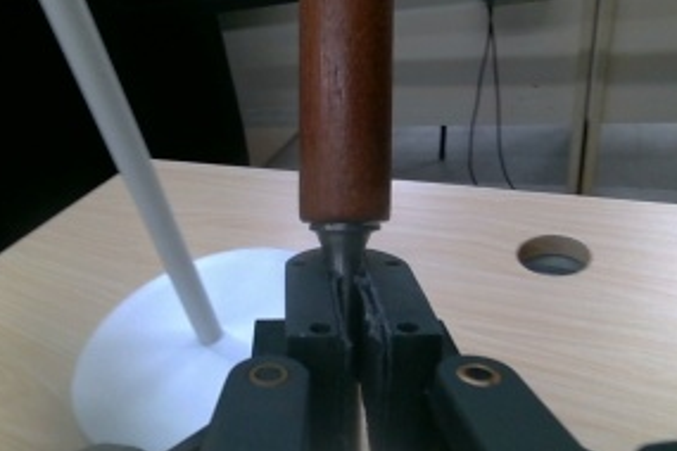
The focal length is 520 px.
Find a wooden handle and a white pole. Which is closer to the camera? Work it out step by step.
Wooden handle: at (343, 1), depth ~ 9.2 cm
White pole: at (89, 65), depth ~ 25.2 cm
Comparison: 9.2 < 25.2
Closer: wooden handle
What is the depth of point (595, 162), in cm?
138.8
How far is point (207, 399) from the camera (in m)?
0.321
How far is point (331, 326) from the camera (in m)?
0.083
